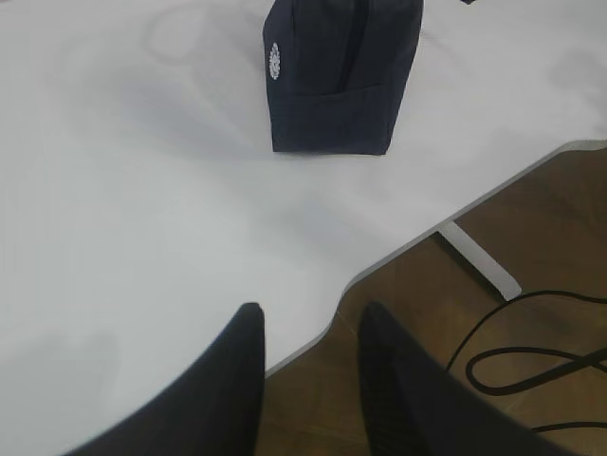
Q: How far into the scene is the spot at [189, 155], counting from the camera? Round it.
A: 46 centimeters
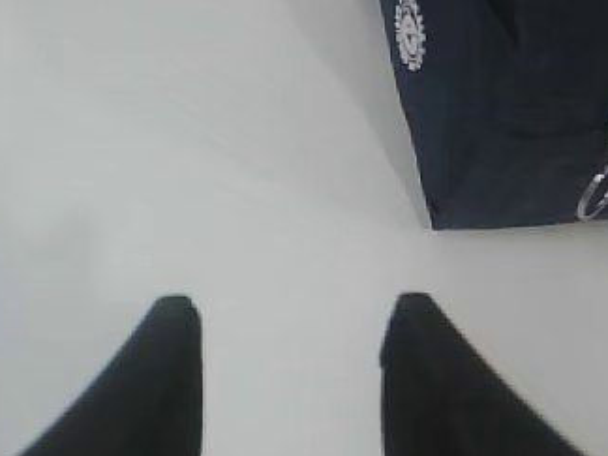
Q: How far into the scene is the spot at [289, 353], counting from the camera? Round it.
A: 39 centimeters
